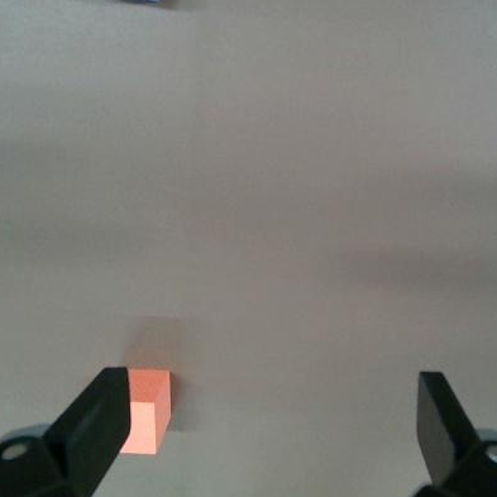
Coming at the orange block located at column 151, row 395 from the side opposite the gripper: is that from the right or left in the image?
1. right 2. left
2.
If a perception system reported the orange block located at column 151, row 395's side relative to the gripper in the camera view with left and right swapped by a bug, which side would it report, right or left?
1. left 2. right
2.
